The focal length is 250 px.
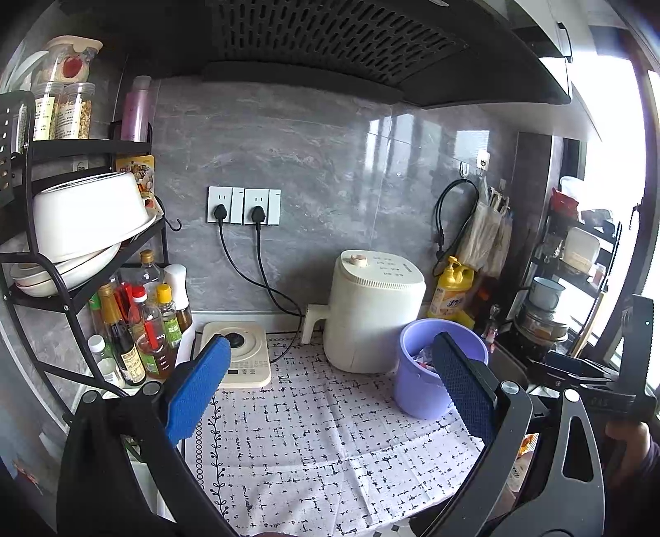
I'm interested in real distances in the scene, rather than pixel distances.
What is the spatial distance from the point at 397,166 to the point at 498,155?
0.456m

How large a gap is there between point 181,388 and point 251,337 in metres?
0.576

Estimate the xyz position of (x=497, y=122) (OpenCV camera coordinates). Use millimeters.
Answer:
(599, -509, 653)

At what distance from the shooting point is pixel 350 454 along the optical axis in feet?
1.221

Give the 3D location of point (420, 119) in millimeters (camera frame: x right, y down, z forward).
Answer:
(252, -403, 592)

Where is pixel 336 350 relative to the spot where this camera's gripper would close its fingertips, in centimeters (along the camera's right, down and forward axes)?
(1.6, 16.5, 43.7)

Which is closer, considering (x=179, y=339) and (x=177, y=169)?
(x=177, y=169)

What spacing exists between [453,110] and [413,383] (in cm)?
74.7

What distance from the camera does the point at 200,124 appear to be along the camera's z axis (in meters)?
0.453

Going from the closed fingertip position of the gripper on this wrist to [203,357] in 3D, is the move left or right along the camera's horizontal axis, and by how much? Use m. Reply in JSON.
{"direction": "left", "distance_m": 0.054}

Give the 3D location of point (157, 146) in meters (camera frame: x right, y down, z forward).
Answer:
(-0.394, -0.271, 0.437)

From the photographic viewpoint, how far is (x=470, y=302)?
865mm

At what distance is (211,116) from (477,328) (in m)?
1.037

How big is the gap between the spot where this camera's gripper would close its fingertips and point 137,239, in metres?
0.399

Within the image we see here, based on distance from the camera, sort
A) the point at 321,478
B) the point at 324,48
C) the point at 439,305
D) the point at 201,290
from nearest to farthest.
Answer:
the point at 321,478 → the point at 324,48 → the point at 201,290 → the point at 439,305

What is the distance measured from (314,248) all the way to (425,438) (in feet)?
1.734

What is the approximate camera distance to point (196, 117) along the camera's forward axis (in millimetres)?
444

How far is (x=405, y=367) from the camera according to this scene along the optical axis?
445 millimetres

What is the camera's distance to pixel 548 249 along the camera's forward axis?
0.613 meters

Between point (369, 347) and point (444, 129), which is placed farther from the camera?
point (444, 129)

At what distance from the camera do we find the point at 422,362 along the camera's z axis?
1.671ft

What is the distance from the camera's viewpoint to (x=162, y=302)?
1.534 ft

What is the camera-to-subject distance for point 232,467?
1.004ft

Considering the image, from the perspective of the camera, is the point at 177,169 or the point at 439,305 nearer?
the point at 177,169

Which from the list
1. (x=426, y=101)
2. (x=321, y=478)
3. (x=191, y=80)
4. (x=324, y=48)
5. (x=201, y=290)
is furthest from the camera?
(x=201, y=290)

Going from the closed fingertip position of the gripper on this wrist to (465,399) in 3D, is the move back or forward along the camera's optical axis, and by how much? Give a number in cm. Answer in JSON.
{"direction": "back", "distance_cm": 5.2}

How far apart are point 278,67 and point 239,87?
0.336 ft
